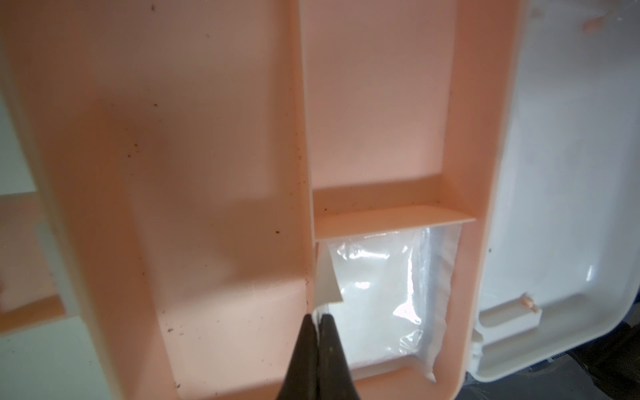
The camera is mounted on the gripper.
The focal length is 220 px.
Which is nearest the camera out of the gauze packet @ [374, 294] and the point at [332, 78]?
the point at [332, 78]
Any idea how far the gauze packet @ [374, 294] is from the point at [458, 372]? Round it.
approx. 2 in
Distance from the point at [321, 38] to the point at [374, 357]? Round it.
approx. 6 in
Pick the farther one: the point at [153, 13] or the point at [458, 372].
the point at [458, 372]
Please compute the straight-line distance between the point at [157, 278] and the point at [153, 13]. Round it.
approx. 4 in
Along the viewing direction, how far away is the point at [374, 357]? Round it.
approx. 5 in
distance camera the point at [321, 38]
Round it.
approx. 3 in
